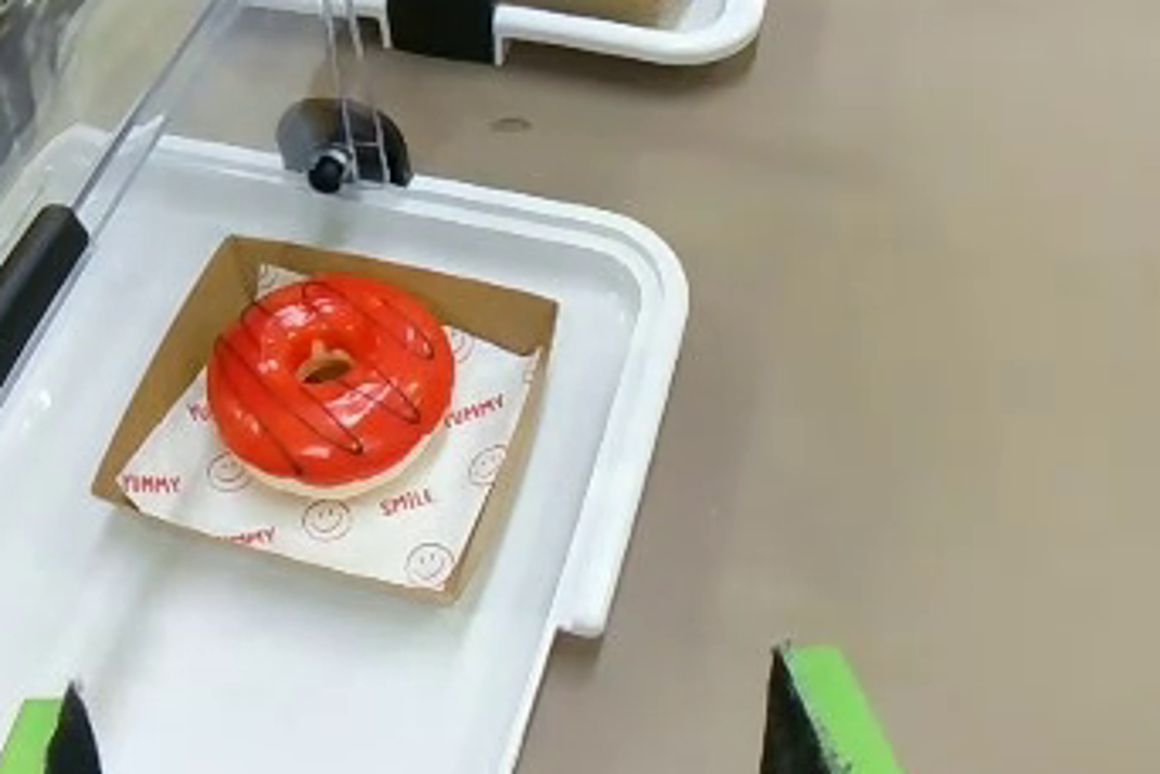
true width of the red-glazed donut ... 0.091 m
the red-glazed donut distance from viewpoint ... 0.452 m
